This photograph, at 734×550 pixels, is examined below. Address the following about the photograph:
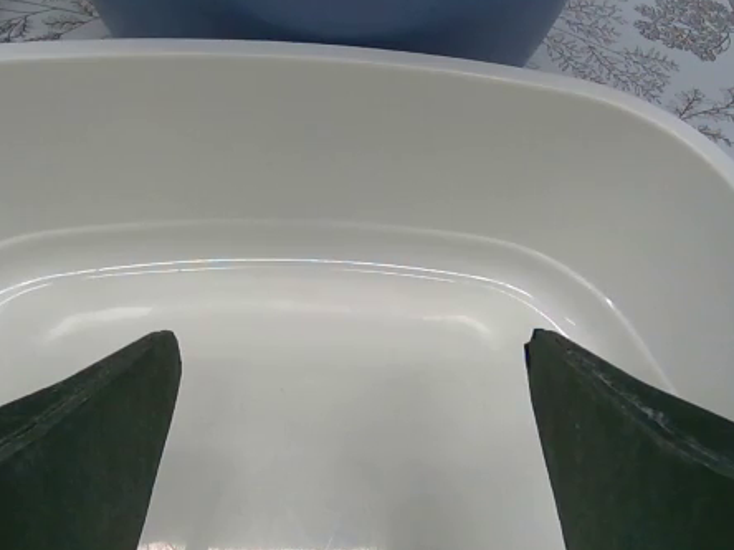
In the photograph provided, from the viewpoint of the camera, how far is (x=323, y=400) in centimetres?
21.5

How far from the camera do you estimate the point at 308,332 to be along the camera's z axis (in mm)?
227

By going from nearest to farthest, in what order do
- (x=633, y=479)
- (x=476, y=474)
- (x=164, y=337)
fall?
(x=633, y=479), (x=164, y=337), (x=476, y=474)

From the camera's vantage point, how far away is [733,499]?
2.75 inches

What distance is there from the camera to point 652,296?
214 millimetres

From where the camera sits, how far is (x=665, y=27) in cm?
35.3

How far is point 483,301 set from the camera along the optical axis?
24.2 centimetres

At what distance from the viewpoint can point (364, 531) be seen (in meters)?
0.195

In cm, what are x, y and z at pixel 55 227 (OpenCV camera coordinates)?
(-10.5, -1.6, 21.6)

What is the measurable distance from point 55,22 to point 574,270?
0.835 feet

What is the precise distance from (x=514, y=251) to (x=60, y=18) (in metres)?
0.232

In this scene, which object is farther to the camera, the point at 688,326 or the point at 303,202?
the point at 303,202

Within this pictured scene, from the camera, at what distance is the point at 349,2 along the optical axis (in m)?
0.186

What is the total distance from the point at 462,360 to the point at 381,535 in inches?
2.58

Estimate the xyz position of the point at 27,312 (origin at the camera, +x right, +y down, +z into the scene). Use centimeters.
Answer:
(-11.4, 1.3, 21.5)

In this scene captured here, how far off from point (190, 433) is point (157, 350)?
7.6 cm

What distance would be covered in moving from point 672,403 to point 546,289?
14.6cm

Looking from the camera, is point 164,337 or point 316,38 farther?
point 316,38

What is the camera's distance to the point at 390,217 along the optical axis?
0.235 metres

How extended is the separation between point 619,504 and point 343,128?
0.465 ft

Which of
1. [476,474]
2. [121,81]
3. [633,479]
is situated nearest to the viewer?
[633,479]

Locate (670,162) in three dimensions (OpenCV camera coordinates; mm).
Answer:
(91, -34, 194)

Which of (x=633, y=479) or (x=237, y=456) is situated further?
(x=237, y=456)
